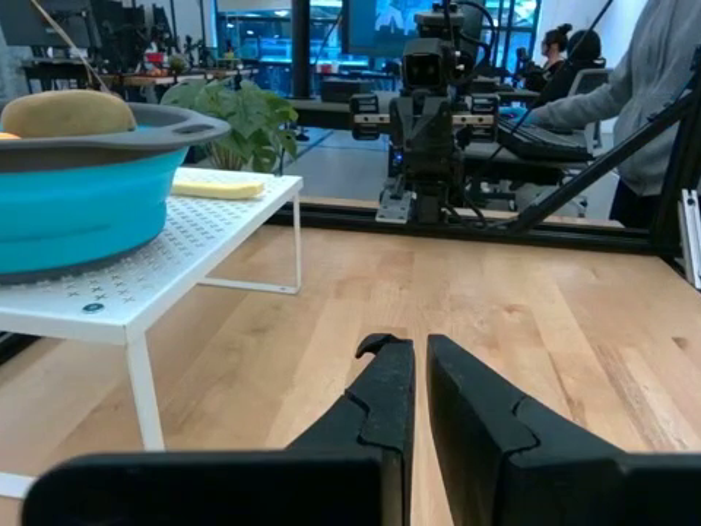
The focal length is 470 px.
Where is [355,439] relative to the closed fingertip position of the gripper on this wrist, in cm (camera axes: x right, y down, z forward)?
(-1.4, 0.3, -4.8)

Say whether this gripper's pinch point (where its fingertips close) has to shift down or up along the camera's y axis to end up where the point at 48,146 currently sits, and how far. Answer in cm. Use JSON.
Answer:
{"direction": "up", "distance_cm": 7.4}

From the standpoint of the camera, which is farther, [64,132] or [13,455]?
[13,455]

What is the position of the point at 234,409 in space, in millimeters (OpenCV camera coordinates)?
(-92, 116, 376)

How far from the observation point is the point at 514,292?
1.891 feet

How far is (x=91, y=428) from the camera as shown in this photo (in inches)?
13.93

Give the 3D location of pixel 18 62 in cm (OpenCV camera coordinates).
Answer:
(-297.8, -180.3, 435.4)

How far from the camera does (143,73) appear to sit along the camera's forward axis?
14.198 feet

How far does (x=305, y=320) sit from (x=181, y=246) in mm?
210

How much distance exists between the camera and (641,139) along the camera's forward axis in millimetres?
649

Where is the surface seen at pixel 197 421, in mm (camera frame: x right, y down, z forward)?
(-116, 121, 364)

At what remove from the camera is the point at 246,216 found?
1.258ft

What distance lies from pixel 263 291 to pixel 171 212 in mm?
201

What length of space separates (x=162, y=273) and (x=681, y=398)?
42.8 cm

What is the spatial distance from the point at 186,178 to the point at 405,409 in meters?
0.458

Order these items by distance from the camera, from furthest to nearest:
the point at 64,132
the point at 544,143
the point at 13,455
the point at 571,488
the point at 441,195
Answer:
the point at 544,143 > the point at 441,195 > the point at 13,455 > the point at 64,132 > the point at 571,488

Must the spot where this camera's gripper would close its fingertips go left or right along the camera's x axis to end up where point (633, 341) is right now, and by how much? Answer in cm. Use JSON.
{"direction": "right", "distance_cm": 28.1}

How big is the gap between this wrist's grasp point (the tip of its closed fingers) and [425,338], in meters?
0.378

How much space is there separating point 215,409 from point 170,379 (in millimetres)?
62

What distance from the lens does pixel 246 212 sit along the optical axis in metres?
0.392

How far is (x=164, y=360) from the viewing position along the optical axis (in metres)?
0.436

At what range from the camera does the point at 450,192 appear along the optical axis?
2.532 ft

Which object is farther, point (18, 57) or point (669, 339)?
point (18, 57)

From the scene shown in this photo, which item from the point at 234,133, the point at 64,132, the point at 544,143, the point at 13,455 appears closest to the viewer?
the point at 64,132

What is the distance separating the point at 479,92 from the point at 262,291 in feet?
1.286

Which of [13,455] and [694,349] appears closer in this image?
[13,455]

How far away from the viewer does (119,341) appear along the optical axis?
23.7 cm
